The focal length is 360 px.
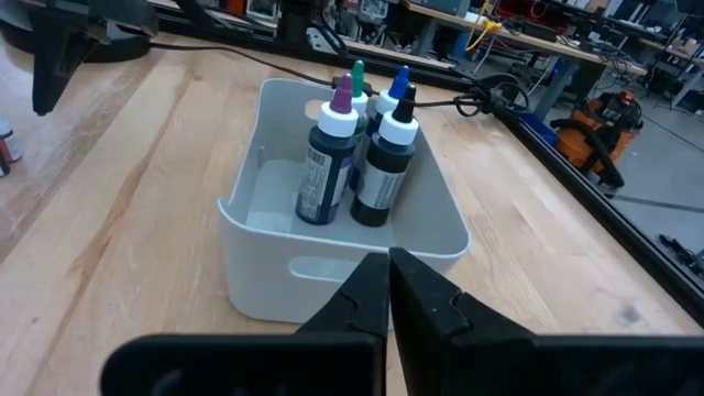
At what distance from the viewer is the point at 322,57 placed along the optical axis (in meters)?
0.604

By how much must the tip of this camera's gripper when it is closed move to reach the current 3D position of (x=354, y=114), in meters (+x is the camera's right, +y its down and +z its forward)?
(-0.010, -0.077, 0.137)

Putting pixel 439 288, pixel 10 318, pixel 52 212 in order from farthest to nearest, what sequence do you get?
pixel 52 212
pixel 10 318
pixel 439 288

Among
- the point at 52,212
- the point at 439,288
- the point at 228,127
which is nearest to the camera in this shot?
the point at 439,288

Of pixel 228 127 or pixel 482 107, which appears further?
pixel 482 107

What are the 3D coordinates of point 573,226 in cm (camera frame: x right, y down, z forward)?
(24.9, 2.9, 40.2)

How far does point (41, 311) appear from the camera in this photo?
0.626ft

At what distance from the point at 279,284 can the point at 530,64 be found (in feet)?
14.035

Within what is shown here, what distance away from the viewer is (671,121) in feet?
13.290

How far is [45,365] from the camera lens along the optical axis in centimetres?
17.2

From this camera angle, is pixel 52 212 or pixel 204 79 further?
pixel 204 79

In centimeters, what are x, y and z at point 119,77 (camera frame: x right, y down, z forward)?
(-26.9, -14.0, 40.5)

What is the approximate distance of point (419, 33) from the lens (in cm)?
231.5

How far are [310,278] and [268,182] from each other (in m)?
0.152

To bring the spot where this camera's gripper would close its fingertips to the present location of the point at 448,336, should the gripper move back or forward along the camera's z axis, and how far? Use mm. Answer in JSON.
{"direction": "back", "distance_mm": 50}

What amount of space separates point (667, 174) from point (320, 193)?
391.7 cm

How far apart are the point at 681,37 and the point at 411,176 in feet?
15.713

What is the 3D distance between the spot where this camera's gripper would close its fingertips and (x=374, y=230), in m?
0.198

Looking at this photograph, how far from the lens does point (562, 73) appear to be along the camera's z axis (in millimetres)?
2674

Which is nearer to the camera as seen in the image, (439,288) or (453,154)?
(439,288)

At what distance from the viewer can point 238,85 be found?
465 millimetres

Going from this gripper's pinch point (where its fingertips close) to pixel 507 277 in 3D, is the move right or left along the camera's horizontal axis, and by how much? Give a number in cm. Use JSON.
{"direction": "right", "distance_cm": 12.2}

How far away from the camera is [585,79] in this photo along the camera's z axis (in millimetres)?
3338

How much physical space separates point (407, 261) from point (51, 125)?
36.2cm

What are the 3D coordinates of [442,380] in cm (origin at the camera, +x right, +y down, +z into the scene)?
(1.5, 3.1, 6.1)

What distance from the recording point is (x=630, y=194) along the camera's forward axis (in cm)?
255.5

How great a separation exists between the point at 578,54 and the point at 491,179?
2.390 metres
